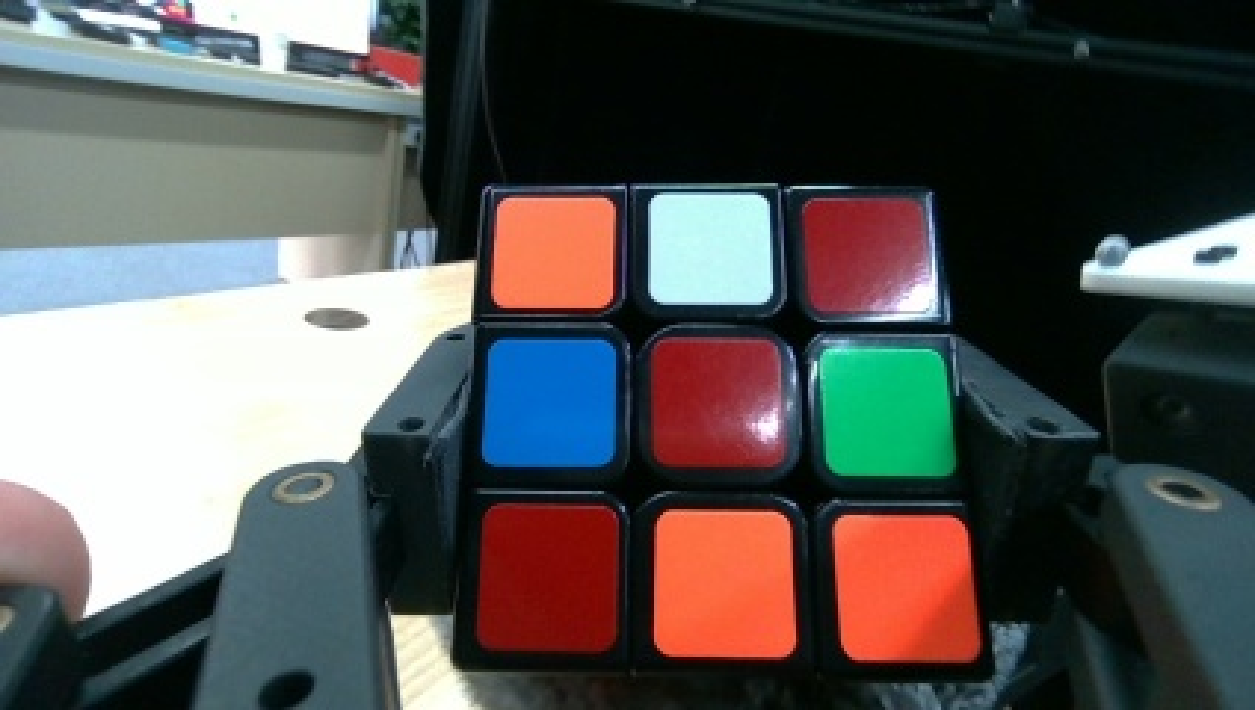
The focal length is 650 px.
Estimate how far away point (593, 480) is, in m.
0.080
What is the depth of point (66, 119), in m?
1.265
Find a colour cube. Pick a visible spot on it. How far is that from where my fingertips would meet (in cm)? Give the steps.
Where the fingertips would meet: pixel (681, 397), depth ≈ 11.4 cm
Colour cube: pixel (717, 525), depth ≈ 7.8 cm
Forward = object depth - fingertip depth = 7.8 - 11.4 = -3.6 cm
Right of the fingertips ≈ 0.1 cm
Down from the fingertips ≈ 1.3 cm
Straight-line distance = √(forward² + right² + down²) = √((-3.6)² + 0.1² + 1.3²) = 3.8 cm
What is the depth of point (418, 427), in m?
0.074
